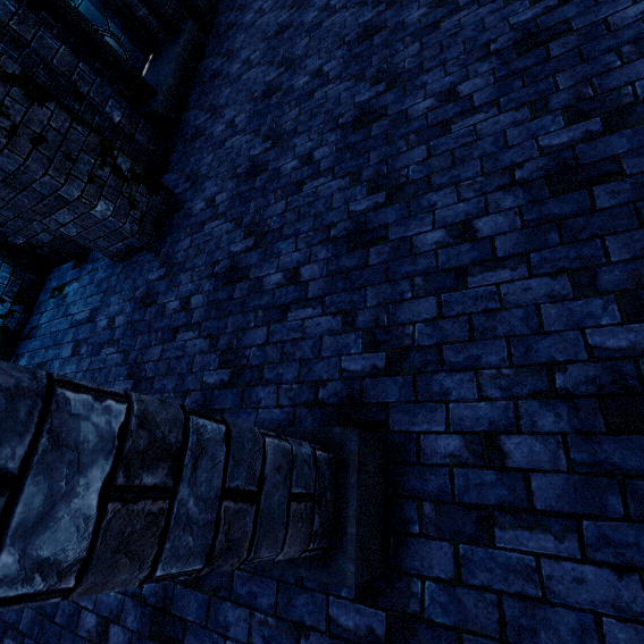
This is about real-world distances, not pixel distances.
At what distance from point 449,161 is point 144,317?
12.4 ft

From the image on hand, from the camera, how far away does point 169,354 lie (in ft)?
12.8

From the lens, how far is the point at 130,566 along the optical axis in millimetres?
932

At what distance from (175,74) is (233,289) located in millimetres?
4656

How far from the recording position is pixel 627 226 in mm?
2161

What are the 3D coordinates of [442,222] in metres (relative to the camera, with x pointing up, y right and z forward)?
(0.76, 0.91, 2.80)

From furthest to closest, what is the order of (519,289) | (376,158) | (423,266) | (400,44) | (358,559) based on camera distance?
(400,44) > (376,158) > (423,266) > (519,289) > (358,559)

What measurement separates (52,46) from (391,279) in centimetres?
548

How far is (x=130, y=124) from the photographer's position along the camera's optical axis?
213 inches

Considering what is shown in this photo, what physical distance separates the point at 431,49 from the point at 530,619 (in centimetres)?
453

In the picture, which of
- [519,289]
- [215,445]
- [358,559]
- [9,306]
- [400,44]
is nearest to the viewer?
[215,445]

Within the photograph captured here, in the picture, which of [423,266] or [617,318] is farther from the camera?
[423,266]

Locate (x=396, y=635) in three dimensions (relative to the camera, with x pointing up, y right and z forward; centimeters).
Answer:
(-165, 39, 194)

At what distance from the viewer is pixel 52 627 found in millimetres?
3195

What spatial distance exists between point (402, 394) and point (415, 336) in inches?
16.2

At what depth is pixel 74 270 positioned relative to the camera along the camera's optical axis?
6.28 metres

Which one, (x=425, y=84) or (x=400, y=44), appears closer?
(x=425, y=84)

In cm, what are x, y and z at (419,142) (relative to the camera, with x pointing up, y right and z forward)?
(159, 86, 325)

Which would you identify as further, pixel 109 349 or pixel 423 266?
pixel 109 349

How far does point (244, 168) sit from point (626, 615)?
16.3ft

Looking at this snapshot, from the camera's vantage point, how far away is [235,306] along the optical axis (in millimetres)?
3650

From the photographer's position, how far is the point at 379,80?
390 cm

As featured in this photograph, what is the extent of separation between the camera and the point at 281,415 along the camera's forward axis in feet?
9.36
